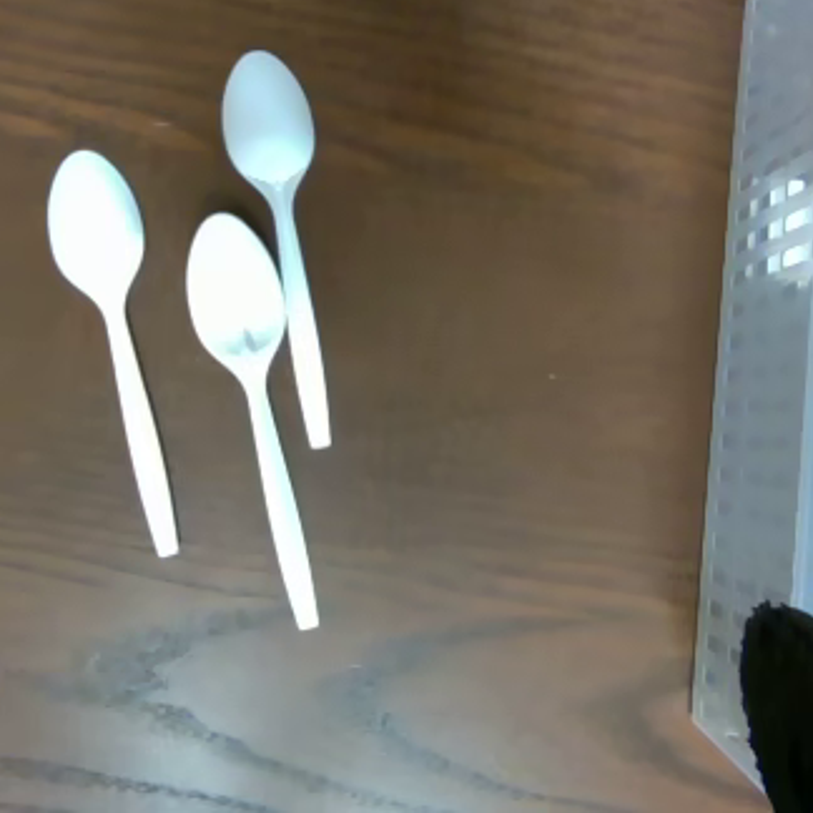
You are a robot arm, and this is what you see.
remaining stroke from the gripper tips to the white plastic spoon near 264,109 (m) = 0.278
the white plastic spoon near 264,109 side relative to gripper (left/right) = left
